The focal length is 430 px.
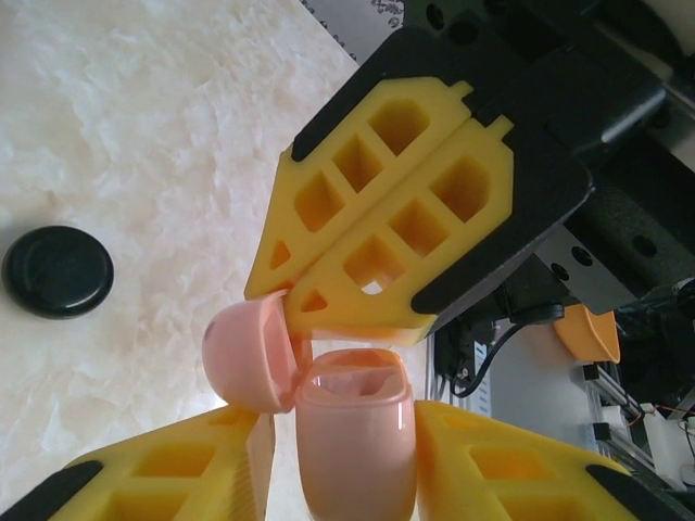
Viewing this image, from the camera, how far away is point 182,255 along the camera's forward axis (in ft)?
0.937

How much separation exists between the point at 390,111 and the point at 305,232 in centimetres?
3.1

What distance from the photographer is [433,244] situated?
87 millimetres

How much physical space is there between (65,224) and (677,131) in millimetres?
271

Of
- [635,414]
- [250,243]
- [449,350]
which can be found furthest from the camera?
[635,414]

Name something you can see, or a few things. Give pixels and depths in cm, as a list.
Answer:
- pink charging case (354, 455): 6.4 cm

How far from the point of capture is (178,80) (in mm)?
329

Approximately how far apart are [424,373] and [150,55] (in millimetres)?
376

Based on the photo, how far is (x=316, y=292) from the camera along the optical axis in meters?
0.091

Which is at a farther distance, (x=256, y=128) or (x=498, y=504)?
(x=256, y=128)

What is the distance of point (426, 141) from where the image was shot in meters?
0.085

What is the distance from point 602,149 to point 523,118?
0.015m

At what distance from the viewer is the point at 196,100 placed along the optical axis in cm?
33.6

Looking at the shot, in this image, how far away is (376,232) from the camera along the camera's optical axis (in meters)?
0.087

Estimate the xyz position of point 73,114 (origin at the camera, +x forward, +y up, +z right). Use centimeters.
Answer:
(26.1, 9.3, -16.5)

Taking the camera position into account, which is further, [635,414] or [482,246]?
[635,414]

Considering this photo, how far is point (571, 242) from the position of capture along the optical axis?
11.4 cm

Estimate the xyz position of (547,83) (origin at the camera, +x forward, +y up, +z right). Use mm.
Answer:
(78, 33, 38)
